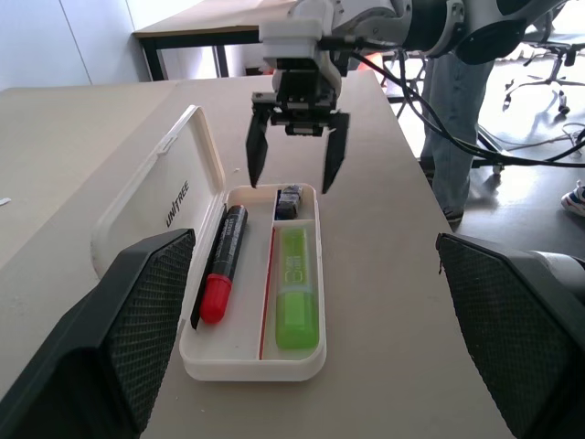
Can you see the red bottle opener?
nope
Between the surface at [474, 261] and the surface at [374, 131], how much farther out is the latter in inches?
roughly 17.5 in
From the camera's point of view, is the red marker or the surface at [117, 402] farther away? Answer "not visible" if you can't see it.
the red marker
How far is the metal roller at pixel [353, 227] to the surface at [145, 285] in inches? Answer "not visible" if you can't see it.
not visible
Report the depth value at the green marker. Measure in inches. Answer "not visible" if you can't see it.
roughly 10.6 in
